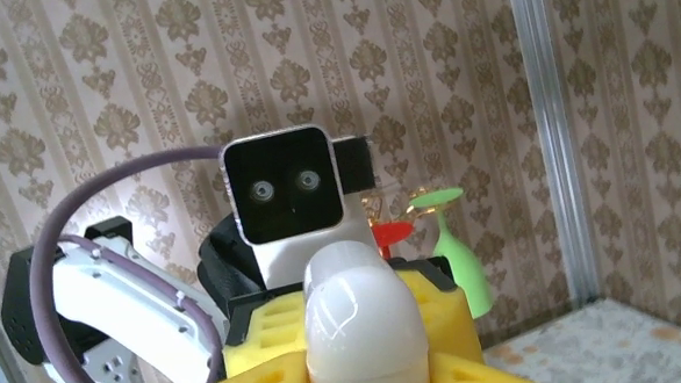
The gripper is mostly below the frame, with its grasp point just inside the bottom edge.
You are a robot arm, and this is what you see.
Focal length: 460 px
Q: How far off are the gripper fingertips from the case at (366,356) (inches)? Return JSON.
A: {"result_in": 0.9}
